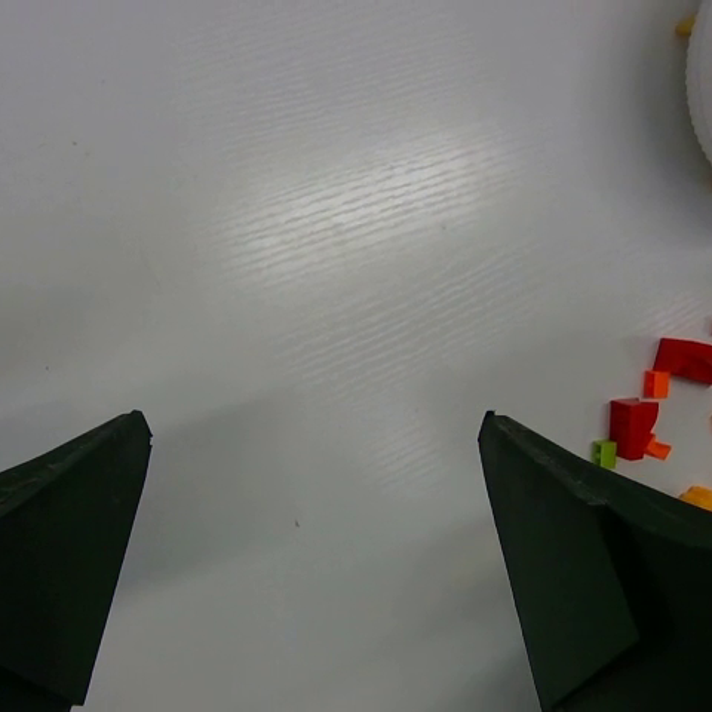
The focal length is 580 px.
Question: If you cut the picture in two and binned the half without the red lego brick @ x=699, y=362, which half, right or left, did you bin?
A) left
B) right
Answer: A

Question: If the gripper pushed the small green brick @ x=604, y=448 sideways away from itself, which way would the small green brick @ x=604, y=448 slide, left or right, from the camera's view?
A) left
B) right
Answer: B

